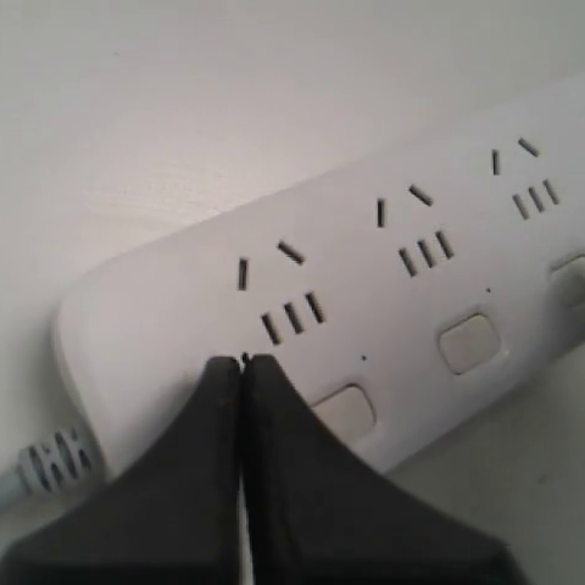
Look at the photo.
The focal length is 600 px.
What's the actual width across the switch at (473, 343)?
about 12 mm
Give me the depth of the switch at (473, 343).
about 160 mm
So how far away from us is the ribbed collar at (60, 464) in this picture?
about 131 mm
